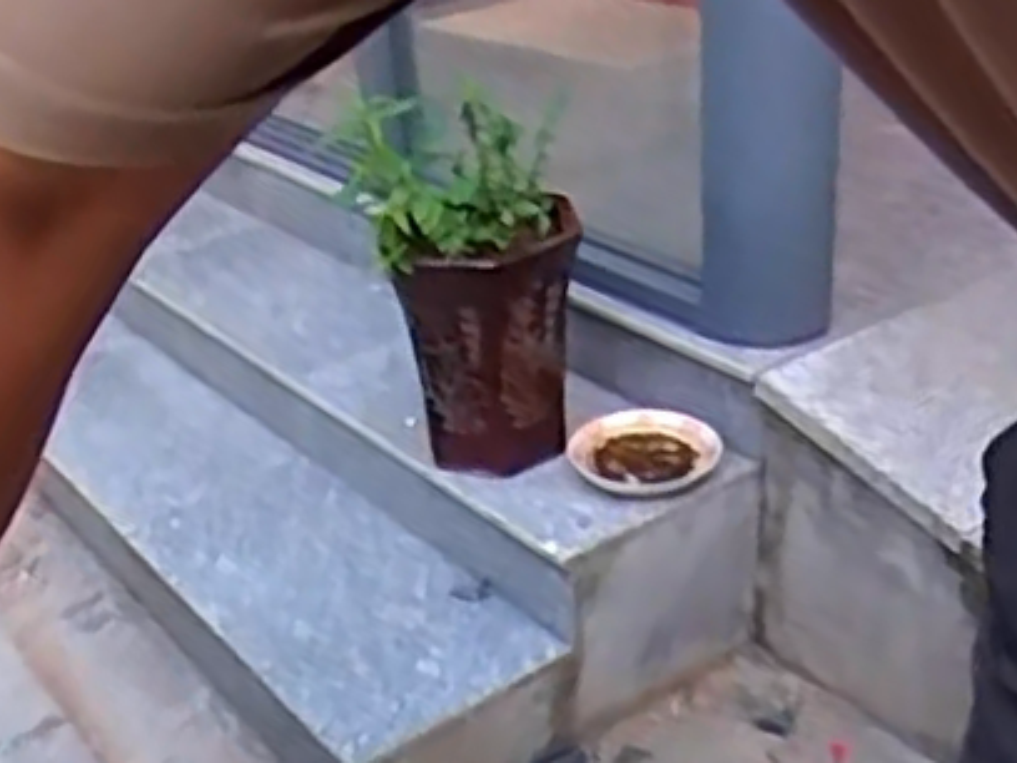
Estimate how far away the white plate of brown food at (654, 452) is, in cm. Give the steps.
Endpoints: (565, 451), (723, 451)
Real size ≈ 19.1 cm
Size in the image = 723 - 565 = 158 px
Focal length ≈ 1410 px
Distance = focal length · real size / size in the image = 1410 · 19.1 / 158 = 170.4 cm
